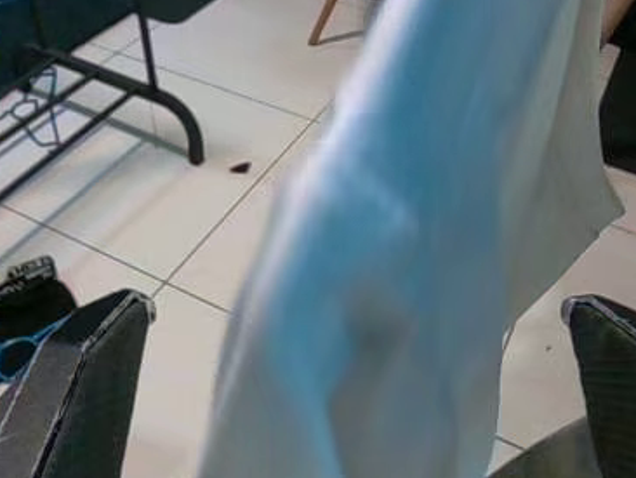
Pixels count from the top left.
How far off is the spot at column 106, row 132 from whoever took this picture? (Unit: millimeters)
Estimated at 1419 millimeters.
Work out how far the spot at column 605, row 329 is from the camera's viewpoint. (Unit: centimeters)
It's about 9.9 centimeters away.
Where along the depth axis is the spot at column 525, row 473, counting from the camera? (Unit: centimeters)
Close to 41.3 centimeters.
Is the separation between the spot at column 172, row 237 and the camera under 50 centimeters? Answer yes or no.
no
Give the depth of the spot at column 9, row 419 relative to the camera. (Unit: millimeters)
Approximately 75 millimeters.
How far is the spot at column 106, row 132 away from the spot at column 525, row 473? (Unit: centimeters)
Around 120.3 centimeters, point to point.
